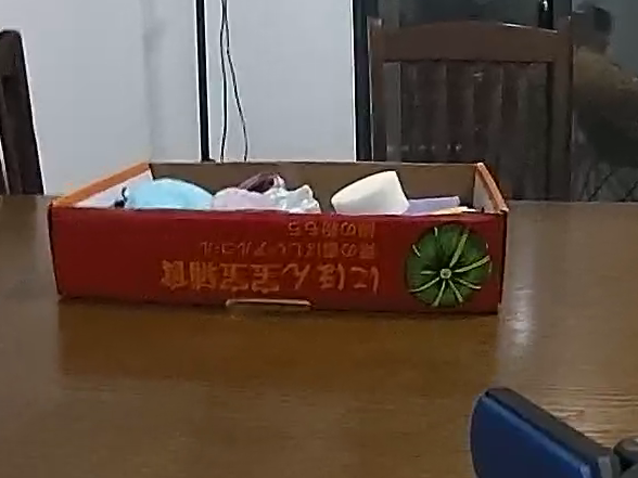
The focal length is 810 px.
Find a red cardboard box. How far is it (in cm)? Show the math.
Pixel: (136, 256)
Edges: (50, 235), (504, 239)
Span in the image = √((504 - 50)² + (239 - 235)²) = 454 px
Physical span ≈ 32.1 cm
Depth = focal length · physical span / span in the image = 810 · 32.1 / 454 = 57.3 cm
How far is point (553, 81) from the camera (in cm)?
141.3
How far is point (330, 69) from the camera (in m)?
2.19
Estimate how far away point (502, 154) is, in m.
1.55
